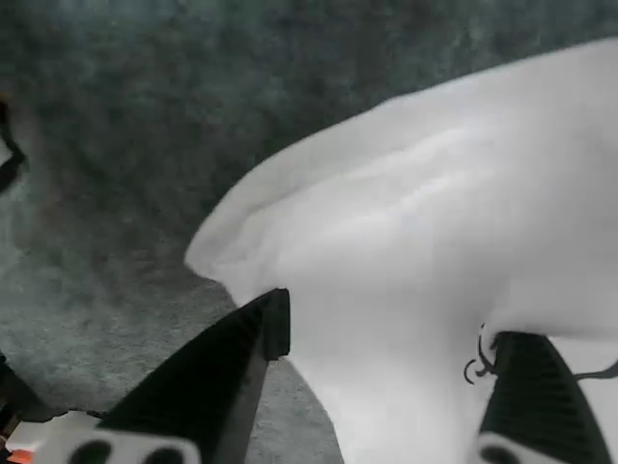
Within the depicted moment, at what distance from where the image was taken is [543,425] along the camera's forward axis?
0.266 ft

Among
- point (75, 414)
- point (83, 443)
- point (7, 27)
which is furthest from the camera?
point (75, 414)

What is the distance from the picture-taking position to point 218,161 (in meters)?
0.120

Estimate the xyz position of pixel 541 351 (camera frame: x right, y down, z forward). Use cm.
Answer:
(5.3, 2.8, 10.3)

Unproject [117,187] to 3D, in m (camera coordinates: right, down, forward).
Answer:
(-0.055, -0.012, 0.120)

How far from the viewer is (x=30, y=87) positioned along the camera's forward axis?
0.104m

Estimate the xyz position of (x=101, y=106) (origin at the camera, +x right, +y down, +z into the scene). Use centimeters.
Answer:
(-5.2, -3.1, 10.6)

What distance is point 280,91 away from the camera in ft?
0.354

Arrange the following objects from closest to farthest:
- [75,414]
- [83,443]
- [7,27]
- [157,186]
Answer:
[83,443] < [7,27] < [157,186] < [75,414]

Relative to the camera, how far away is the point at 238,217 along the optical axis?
5.01 inches

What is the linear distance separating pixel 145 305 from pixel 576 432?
0.130 metres

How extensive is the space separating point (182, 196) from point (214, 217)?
0.038 feet

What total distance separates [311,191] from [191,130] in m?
0.035

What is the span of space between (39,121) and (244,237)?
0.060m

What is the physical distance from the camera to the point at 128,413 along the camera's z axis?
8.3 cm

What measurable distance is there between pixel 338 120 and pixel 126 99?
2.03 inches

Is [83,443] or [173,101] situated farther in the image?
[173,101]

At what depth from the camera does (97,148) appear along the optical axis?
114 millimetres

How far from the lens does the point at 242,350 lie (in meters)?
0.105

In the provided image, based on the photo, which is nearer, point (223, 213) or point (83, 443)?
point (83, 443)

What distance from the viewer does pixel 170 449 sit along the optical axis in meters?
0.076

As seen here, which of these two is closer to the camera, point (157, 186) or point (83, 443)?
point (83, 443)

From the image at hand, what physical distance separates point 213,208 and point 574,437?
10.2 cm
